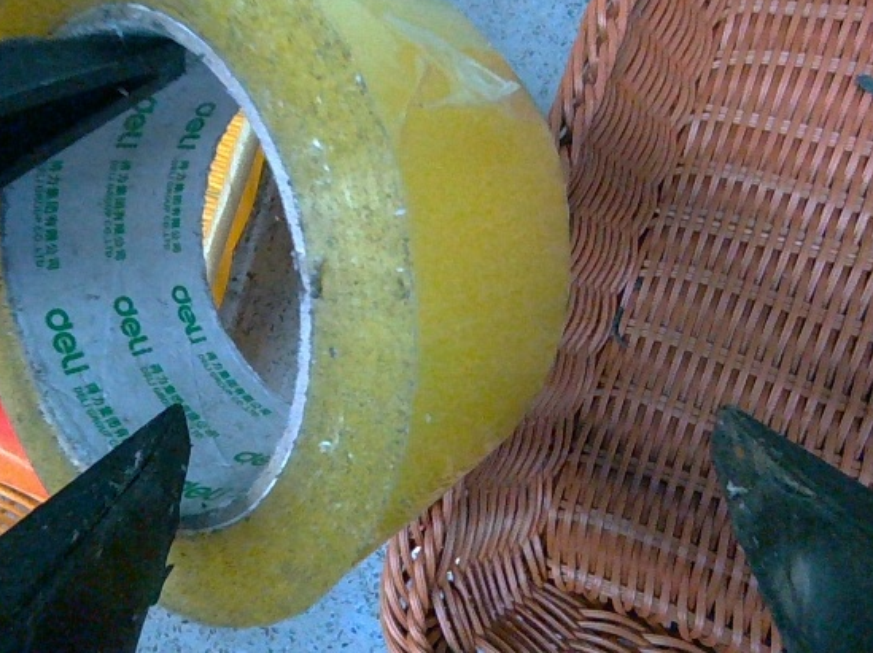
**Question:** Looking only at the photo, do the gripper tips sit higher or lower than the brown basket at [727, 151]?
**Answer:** lower

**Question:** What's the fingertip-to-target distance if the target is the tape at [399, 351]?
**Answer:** 3.0 centimeters

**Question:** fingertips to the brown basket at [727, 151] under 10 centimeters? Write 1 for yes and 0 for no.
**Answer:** 0

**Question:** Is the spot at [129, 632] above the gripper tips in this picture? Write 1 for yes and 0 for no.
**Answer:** 0

